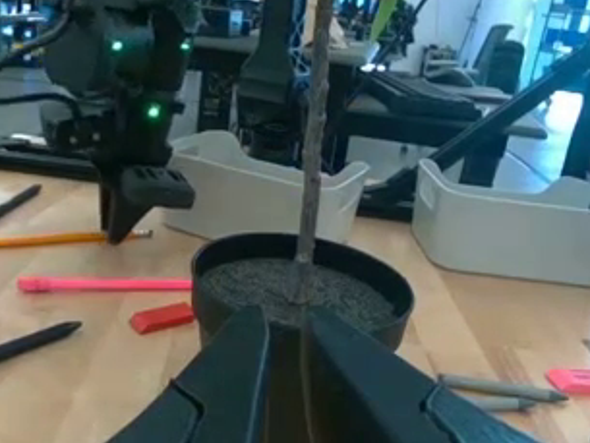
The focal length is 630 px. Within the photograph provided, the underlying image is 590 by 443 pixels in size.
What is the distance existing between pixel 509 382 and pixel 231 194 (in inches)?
11.40

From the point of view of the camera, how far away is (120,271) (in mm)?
539

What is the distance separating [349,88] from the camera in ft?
3.755

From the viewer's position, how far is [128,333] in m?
0.450

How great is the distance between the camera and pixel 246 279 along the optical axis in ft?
1.195

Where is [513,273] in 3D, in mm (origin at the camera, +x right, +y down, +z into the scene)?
(220, 53, 662)

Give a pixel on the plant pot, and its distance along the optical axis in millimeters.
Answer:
(296, 293), 350 millimeters

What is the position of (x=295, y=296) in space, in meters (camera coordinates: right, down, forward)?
(-0.001, 0.042, 0.347)

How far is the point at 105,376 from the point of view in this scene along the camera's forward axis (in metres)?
0.397

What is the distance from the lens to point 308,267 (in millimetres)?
355

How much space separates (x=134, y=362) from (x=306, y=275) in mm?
147

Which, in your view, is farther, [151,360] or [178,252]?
[178,252]

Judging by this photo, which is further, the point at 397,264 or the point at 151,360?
the point at 397,264

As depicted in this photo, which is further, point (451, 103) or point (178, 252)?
point (451, 103)

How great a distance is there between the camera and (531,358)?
19.96 inches

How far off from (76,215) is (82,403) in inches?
12.61

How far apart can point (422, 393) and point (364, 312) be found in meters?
0.273

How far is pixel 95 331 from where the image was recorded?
17.53 inches
